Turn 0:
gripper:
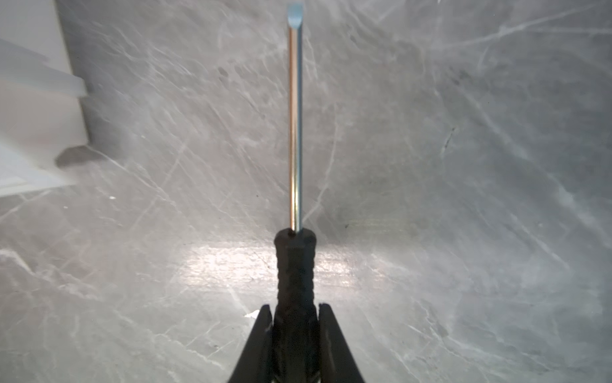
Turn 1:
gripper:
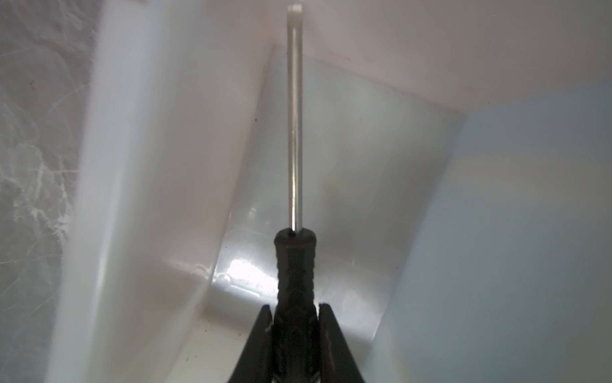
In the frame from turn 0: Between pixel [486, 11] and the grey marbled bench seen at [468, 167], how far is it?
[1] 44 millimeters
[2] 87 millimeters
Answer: 2
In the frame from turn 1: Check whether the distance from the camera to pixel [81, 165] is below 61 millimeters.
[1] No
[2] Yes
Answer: 1
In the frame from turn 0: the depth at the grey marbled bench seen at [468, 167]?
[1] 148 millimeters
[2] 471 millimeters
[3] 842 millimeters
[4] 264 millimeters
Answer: 1
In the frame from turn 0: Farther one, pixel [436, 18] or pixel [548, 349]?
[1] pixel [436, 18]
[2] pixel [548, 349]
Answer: 2
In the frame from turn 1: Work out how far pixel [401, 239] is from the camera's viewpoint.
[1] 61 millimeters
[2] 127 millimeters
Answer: 2
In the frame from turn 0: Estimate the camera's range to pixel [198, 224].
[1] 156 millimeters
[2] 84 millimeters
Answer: 1
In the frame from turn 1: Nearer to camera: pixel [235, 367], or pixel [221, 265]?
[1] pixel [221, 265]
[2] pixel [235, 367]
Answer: 2
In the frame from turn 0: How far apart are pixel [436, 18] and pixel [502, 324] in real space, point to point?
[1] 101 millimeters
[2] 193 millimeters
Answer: 2
